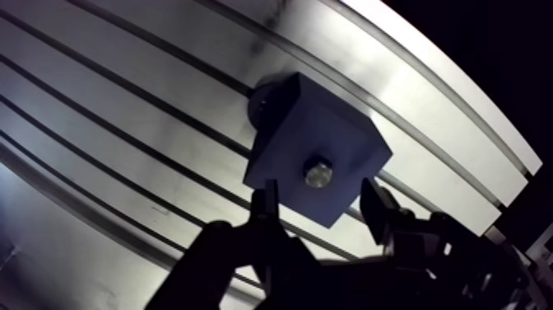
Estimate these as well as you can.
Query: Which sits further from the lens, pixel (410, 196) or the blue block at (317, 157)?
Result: Pixel (410, 196).
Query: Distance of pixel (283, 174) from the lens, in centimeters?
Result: 21.1 centimeters.
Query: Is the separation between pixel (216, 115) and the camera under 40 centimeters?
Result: Yes.
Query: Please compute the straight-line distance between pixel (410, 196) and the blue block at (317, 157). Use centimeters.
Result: 15.7 centimeters.
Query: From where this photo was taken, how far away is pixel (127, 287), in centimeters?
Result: 37.7 centimeters.
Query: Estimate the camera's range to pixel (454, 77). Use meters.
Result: 0.235 meters.
